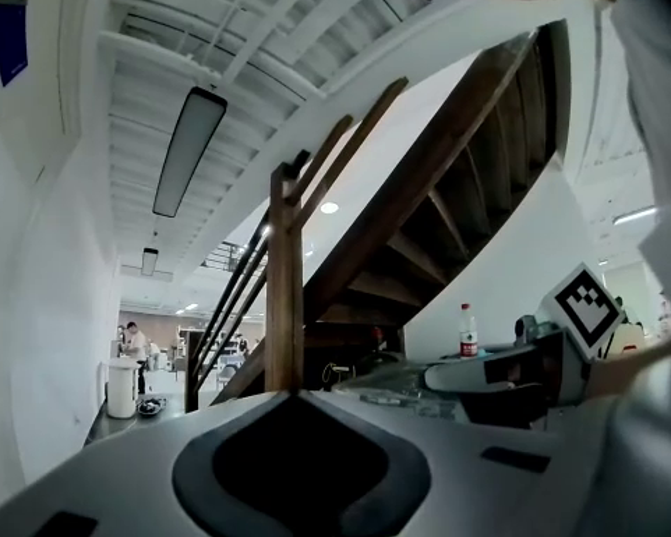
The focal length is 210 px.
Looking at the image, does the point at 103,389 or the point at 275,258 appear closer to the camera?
the point at 275,258

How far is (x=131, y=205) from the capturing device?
5.181 ft

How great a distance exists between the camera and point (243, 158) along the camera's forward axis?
1496mm

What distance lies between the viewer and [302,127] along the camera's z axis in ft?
3.858

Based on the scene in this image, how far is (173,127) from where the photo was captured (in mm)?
1053

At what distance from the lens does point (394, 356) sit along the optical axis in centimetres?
144.7

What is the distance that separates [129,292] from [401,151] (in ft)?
19.115

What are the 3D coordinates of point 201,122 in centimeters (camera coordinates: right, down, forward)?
(-62.8, -76.9, 82.3)

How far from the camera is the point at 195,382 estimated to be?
75.87 inches

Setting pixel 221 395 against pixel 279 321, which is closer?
pixel 279 321

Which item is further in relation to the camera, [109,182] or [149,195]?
[149,195]

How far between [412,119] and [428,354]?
1.783 metres

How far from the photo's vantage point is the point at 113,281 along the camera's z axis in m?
2.230

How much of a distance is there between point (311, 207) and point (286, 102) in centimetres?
74.3

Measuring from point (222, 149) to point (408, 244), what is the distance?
58.18 inches

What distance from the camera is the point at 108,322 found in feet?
6.679

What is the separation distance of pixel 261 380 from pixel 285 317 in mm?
656

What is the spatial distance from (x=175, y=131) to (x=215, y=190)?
3.249 feet

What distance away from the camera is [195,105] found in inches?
28.78

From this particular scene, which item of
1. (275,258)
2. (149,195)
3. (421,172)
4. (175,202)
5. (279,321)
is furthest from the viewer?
(149,195)

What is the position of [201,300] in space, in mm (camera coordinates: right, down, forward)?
(-3604, 834, 4914)

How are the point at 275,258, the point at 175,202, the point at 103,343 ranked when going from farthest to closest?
the point at 103,343 > the point at 175,202 > the point at 275,258

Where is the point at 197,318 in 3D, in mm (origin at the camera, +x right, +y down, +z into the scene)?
(-3891, 1401, 5036)
